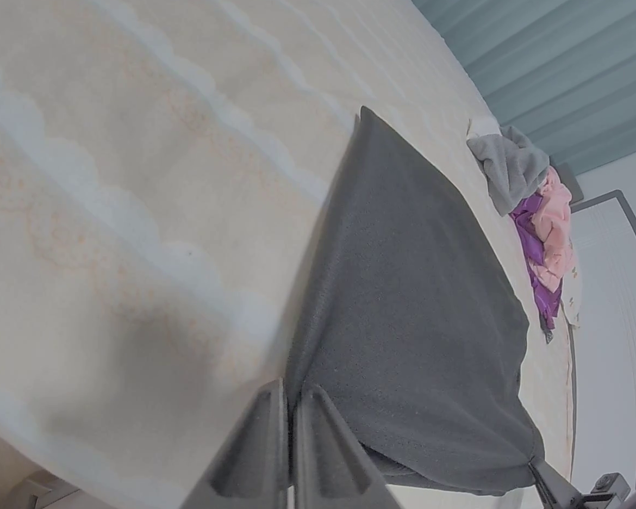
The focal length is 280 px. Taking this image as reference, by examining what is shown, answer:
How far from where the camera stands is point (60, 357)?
0.191 ft

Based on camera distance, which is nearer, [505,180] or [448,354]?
[448,354]

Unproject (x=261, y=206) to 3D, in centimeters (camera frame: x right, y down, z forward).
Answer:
(-2.5, -2.1, 12.0)

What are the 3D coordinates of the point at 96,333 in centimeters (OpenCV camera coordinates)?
(-6.4, 2.4, 6.7)

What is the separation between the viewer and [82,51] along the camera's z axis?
7.7cm

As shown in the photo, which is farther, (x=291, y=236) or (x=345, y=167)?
(x=345, y=167)

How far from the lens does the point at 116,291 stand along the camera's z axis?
0.241 ft

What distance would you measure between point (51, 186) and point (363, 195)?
0.142 meters

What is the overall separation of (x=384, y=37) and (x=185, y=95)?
355 mm

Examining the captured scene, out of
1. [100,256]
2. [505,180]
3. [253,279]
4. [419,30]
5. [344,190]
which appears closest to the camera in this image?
[100,256]

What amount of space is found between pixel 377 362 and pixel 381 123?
157mm

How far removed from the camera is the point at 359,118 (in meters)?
0.201

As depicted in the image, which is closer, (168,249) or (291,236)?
(168,249)

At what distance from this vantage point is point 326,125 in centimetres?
17.0

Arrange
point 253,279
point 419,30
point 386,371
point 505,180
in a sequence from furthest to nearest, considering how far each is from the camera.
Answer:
point 419,30
point 505,180
point 386,371
point 253,279

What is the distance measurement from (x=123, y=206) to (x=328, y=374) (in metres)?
0.098

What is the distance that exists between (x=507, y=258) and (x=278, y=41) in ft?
1.404

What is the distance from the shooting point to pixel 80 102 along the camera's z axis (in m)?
0.075

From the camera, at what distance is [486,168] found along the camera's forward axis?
1.396 ft

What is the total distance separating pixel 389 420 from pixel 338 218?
0.101 metres

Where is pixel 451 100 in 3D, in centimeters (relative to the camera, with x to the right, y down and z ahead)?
(25.5, -28.3, 46.3)

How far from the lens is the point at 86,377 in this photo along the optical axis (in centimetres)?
6.2

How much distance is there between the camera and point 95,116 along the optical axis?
0.079 m
